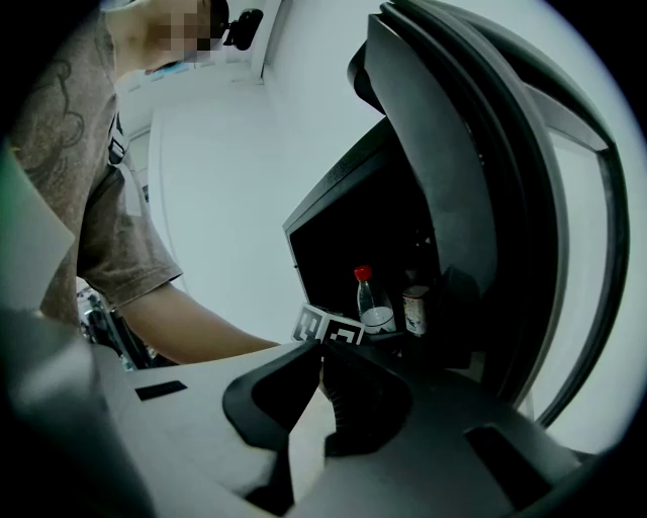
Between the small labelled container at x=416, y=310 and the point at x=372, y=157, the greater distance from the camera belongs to the small labelled container at x=416, y=310.
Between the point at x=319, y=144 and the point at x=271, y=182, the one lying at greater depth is the point at x=271, y=182.
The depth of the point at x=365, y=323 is 10.5 inches.
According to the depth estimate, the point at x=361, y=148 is 4.4 inches from the camera.
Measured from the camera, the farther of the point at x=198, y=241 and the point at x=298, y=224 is the point at x=198, y=241.
